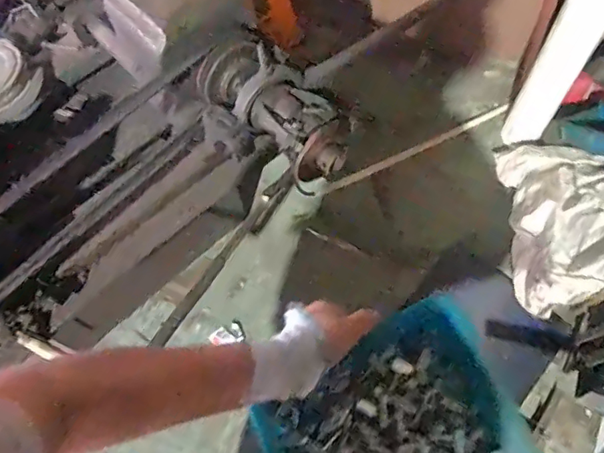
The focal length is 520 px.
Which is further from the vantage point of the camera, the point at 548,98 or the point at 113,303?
the point at 548,98

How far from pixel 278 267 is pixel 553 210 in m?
0.757

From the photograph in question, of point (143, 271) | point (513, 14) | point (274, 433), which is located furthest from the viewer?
point (513, 14)

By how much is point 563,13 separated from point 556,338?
0.793 metres

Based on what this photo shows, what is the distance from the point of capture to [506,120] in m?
1.592

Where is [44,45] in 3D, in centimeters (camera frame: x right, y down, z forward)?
(-52.4, -37.0, 102.4)

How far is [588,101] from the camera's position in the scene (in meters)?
1.552

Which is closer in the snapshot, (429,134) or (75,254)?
(75,254)

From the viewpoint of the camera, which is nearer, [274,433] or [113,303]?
[274,433]

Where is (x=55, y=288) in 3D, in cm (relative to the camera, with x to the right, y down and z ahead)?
(-37.3, 9.0, 81.2)

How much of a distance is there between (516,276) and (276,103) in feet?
3.252

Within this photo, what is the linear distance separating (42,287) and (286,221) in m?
0.838

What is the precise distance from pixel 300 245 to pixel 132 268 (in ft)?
2.433

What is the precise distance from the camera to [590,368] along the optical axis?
1.258 meters

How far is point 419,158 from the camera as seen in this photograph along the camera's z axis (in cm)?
162.8

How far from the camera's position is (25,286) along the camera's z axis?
0.778 meters

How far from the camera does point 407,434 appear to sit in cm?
52.9

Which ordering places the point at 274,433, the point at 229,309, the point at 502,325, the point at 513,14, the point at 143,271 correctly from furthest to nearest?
the point at 513,14 > the point at 229,309 > the point at 502,325 > the point at 143,271 > the point at 274,433

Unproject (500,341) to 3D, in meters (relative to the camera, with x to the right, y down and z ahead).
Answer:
(0.508, 0.287, 1.374)

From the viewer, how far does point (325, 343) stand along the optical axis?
1.532 feet

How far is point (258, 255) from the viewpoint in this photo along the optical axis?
154.3 centimetres

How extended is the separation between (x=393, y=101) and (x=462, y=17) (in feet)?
1.319

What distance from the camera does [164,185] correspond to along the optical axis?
2.834ft
